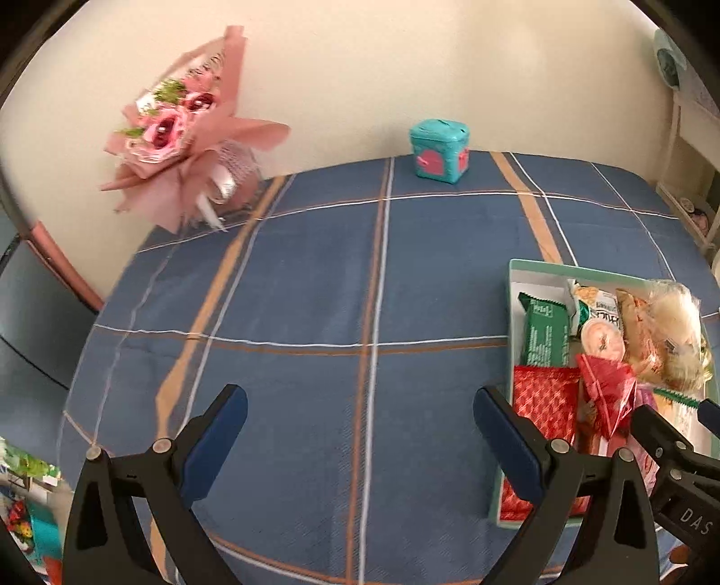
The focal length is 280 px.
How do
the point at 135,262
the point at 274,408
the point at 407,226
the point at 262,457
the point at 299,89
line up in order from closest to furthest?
the point at 262,457 → the point at 274,408 → the point at 407,226 → the point at 299,89 → the point at 135,262

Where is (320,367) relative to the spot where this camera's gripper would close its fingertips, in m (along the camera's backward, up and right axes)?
(-0.121, -0.020, -0.036)

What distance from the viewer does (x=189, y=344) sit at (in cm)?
30.4

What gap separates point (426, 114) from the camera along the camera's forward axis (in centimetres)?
39.8

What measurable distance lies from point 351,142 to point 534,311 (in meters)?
0.440

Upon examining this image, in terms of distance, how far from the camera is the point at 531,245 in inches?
10.97

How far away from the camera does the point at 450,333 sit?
0.243m

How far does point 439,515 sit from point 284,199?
496 mm

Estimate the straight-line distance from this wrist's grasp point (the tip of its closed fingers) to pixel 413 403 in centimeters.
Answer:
10.4

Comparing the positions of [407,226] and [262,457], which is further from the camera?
[407,226]

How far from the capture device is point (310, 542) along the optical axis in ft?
0.516

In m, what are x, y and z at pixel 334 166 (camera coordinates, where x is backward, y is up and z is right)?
(-0.492, 0.280, -0.048)

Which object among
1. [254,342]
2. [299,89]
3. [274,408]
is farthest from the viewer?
[299,89]

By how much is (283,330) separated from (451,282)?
0.183 metres

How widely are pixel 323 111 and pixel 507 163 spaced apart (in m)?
0.347

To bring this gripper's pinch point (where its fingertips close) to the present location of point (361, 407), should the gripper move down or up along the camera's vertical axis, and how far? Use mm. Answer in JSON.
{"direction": "down", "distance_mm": 48}

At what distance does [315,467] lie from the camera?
19.8cm

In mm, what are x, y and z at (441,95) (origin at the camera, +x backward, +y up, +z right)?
(-362, 374, 144)

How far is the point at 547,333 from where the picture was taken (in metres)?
0.189

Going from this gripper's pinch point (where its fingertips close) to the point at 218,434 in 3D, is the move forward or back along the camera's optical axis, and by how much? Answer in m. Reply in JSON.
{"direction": "back", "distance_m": 0.053}

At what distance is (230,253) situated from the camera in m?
0.392

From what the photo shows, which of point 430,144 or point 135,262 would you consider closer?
point 430,144

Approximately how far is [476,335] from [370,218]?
0.695 ft

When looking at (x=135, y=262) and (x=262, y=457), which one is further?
(x=135, y=262)

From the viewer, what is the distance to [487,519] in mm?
144

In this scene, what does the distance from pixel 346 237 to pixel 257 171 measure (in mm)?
300

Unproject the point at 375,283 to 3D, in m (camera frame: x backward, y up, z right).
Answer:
(-0.295, 0.027, 0.018)
